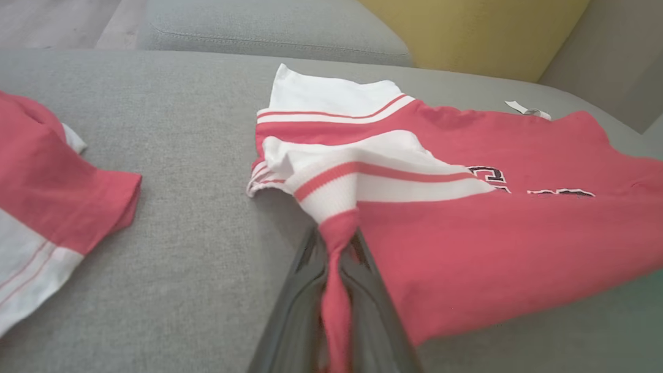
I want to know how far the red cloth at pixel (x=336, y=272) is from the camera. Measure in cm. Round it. Looks like 8 cm.
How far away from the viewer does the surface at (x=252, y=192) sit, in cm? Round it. It's roughly 19 cm from the lens.
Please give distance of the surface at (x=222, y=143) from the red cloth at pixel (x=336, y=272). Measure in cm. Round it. About 18 cm apart.
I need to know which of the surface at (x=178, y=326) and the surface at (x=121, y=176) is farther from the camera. The surface at (x=121, y=176) sits farther back.
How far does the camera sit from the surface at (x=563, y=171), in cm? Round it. Close to 28 cm.
